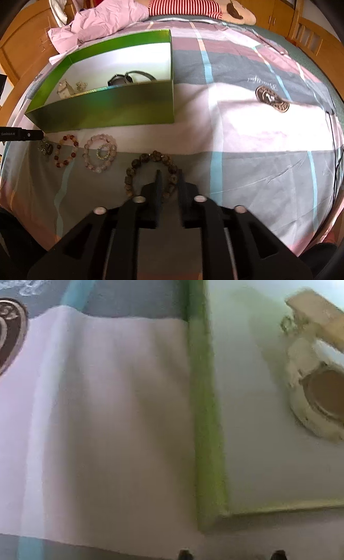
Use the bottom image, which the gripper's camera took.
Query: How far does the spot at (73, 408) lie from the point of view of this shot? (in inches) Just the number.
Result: 6.4
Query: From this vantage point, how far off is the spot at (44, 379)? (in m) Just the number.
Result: 0.170
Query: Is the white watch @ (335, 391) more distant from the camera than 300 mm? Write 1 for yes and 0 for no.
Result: 0
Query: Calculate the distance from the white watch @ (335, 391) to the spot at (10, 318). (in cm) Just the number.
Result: 20.6
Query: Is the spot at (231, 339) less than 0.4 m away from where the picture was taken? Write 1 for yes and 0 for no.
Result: 1
